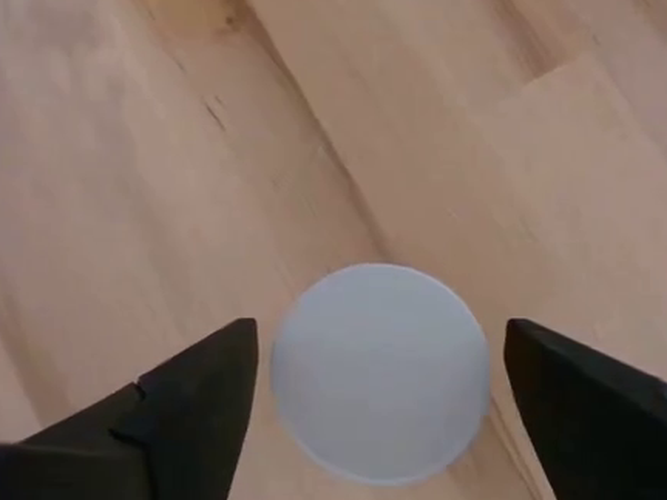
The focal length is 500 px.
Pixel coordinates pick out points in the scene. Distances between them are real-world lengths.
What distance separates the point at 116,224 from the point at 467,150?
12.7 cm

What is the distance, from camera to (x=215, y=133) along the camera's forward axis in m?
0.180

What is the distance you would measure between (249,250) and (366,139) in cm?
5.6

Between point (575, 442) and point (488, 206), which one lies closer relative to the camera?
point (575, 442)

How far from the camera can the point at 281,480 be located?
0.165 m

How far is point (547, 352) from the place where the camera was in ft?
0.287

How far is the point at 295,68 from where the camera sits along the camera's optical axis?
0.589 ft

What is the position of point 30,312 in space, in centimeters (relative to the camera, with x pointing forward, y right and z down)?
(18.1, -11.0, 2.3)

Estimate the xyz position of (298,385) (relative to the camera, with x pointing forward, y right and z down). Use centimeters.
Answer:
(10.1, -0.7, 2.7)

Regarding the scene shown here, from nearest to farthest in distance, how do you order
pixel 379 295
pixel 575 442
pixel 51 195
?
pixel 575 442, pixel 379 295, pixel 51 195

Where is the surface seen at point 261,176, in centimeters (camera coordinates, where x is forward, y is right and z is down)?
(17.7, -2.5, -2.6)

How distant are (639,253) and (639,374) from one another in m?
0.099

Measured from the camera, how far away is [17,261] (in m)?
0.184

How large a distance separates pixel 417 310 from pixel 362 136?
9.1 cm

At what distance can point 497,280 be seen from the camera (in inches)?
6.44

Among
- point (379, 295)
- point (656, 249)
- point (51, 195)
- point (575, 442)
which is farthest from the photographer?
point (51, 195)

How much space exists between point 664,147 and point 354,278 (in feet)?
0.417

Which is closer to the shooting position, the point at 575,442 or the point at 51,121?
the point at 575,442

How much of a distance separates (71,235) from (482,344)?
153 mm

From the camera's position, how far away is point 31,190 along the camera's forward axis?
0.186m

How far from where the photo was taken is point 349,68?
0.581ft

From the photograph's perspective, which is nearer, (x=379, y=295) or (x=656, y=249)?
(x=379, y=295)

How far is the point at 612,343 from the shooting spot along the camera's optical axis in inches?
6.20
